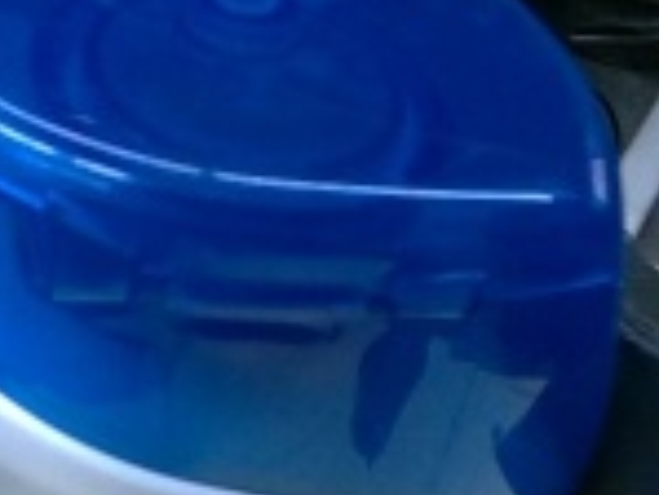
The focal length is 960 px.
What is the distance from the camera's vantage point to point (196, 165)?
6.0 centimetres

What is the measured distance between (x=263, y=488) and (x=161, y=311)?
0.016 m

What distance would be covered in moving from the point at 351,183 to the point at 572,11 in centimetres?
147.7

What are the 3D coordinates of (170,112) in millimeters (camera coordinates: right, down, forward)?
(-11, -9, 63)

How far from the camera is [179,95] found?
65 millimetres

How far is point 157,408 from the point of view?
0.064 meters

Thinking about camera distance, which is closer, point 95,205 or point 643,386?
point 95,205

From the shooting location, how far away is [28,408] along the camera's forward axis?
0.066 meters

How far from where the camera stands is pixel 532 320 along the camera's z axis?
68 mm

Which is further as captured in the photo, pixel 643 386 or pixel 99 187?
pixel 643 386

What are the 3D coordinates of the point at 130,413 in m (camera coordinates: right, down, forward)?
(-0.013, 0.011, 0.064)

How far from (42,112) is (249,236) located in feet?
0.052

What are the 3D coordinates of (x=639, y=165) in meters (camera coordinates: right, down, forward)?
(0.458, -0.127, 1.574)

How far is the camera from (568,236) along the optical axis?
0.067 m

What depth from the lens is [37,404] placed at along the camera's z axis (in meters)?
0.065

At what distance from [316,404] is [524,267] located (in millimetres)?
16

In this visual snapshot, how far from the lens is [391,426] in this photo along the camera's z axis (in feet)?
0.224

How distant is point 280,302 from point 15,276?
0.018m

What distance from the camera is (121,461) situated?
6.6cm
